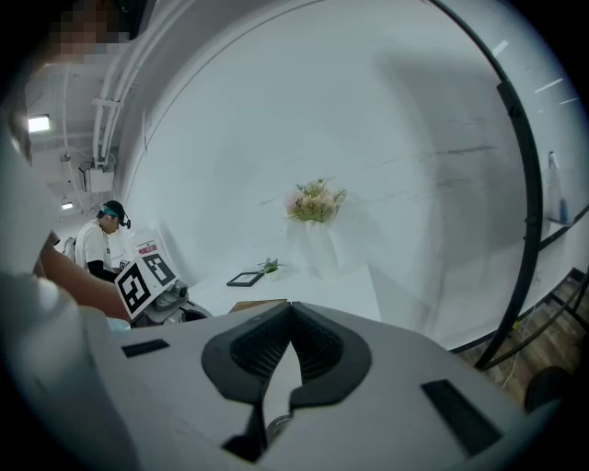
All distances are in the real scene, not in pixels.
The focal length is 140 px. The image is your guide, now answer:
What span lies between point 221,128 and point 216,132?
0.036 metres

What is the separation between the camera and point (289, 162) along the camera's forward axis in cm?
48.1

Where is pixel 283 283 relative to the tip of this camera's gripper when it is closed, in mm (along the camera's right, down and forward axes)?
(-32, 134, 389)

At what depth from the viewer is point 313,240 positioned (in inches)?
15.79

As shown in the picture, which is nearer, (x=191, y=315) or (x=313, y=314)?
(x=313, y=314)

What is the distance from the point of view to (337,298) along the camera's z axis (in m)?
0.338

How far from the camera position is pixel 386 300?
469 mm

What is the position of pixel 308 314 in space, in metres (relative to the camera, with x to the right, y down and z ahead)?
(0.010, 0.056, 0.087)

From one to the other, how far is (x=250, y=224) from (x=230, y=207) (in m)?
0.140

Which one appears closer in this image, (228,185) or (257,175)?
(257,175)

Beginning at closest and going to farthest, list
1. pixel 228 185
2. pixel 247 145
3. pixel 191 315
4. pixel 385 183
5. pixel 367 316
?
pixel 191 315
pixel 367 316
pixel 385 183
pixel 247 145
pixel 228 185

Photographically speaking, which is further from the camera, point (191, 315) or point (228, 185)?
point (228, 185)

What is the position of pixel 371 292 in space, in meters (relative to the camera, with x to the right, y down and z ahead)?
(0.197, 0.151, 0.314)

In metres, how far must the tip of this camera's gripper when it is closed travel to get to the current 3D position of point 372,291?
0.311

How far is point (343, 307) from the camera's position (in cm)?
29.8

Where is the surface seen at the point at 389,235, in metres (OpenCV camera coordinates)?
(0.327, 0.006, 0.421)

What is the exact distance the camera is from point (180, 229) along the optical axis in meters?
0.859

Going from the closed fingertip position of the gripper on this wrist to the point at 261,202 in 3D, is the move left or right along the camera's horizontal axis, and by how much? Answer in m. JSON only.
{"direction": "left", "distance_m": 0.128}

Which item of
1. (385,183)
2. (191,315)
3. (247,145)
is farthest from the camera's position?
(247,145)

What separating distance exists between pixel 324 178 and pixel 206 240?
2.418 ft

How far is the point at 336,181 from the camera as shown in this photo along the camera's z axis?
0.444 m

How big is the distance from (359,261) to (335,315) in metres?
0.448

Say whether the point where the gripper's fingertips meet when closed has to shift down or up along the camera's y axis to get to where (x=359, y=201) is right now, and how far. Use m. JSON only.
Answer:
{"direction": "up", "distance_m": 0.162}

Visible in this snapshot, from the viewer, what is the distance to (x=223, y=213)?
0.654m

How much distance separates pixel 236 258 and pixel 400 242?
731 mm

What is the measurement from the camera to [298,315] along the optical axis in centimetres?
9.5

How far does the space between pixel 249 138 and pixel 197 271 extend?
3.111ft
